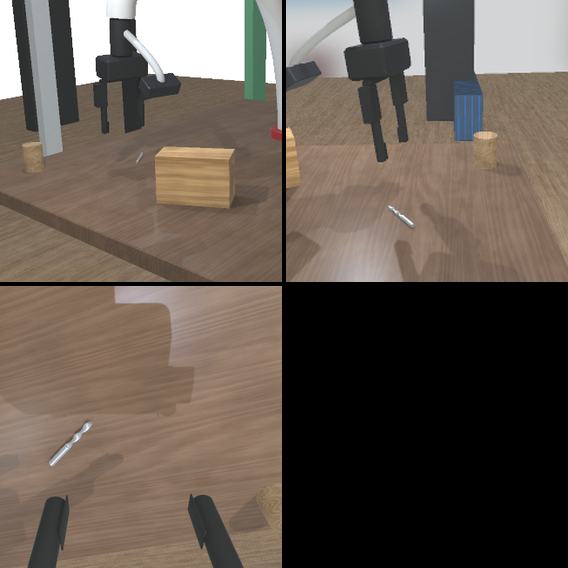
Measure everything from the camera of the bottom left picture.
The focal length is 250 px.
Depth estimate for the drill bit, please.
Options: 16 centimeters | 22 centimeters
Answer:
22 centimeters
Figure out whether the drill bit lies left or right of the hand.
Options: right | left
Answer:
left
